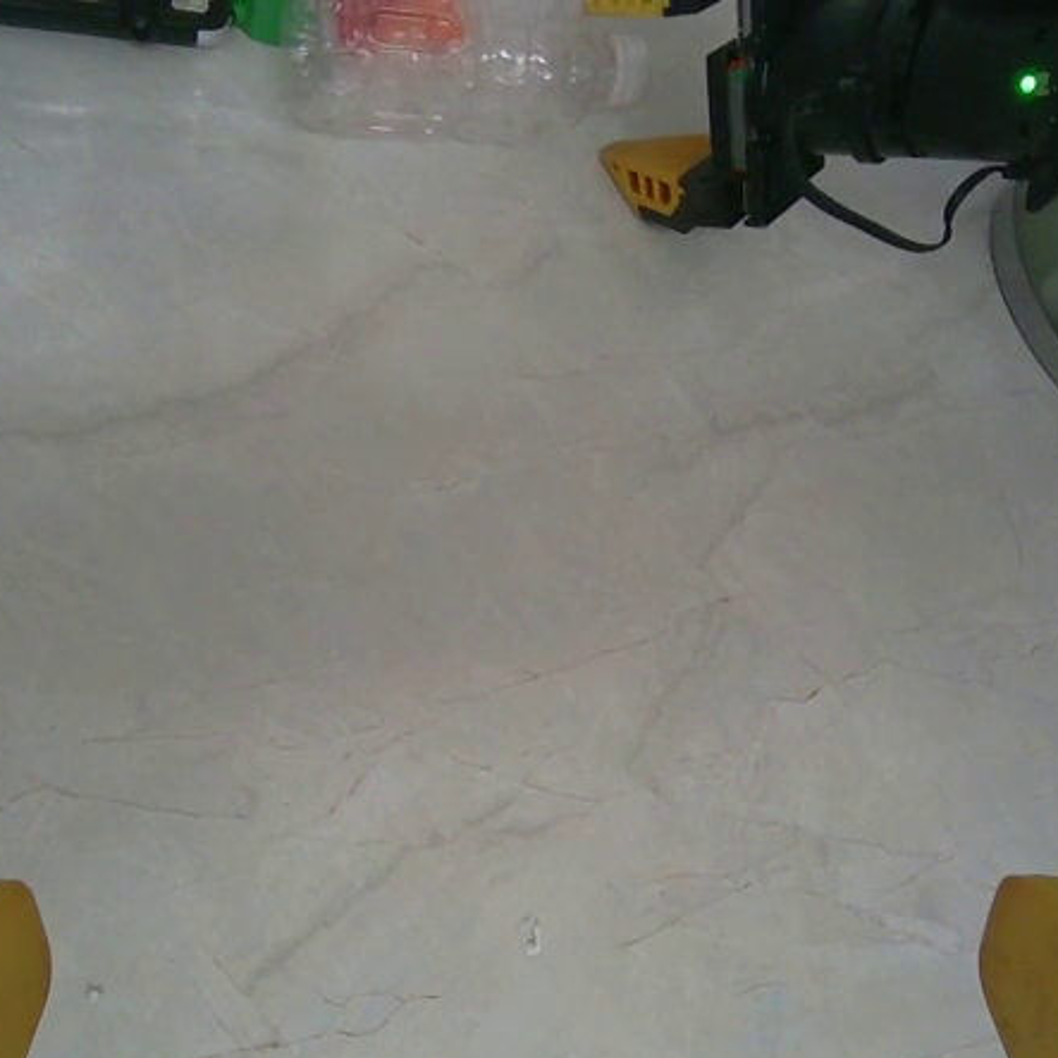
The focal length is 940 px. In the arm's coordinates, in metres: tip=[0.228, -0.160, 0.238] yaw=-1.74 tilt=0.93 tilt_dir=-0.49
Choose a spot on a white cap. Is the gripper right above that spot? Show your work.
White cap: at (631, 58)
Going straight down, the gripper lands at: (227, 969)
Gap right in the image ≈ 0.129 m
Gap up in the image ≈ 0.377 m
Image right, in the arm's axes = (cos(yaw), sin(yaw)) = (cos(-1.74), sin(-1.74)) = (-0.168, -0.986)
Image up, in the arm's axes = (-sin(yaw), cos(yaw)) = (0.986, -0.168)
Move = gap right × image right + gap up × image up = 0.129 × (-0.168, -0.986) + 0.377 × (0.986, -0.168) = (0.350, -0.191) m
New position = tip + move = (0.228, -0.160) + (0.350, -0.191) = (0.578, -0.351) m
Length of the move = √(0.350² + (-0.191)²) = 0.399 m
Lined up (within 0.02 m)? 0.399 ≥ 0.02, so no
